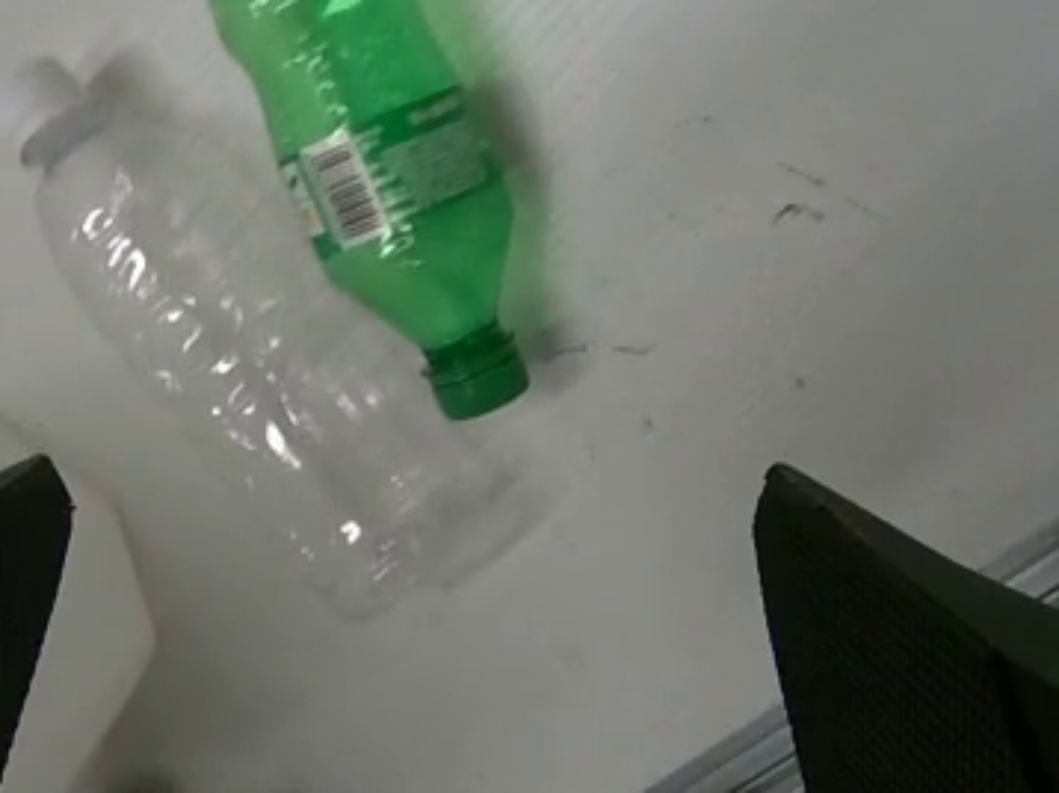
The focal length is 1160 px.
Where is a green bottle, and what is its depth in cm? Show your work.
Location: (391, 176)
Edge pixels: (294, 192), (475, 119)
Size in the image = sqrt((475 - 294)**2 + (192 - 119)**2) = 195 px
Actual size ~ 5.7 cm
Depth = focal length * actual size / size in the image = 1160 * 5.7 / 195 = 33.9 cm
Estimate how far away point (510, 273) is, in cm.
38.7
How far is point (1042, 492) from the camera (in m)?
0.36
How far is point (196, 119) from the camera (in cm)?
40.0
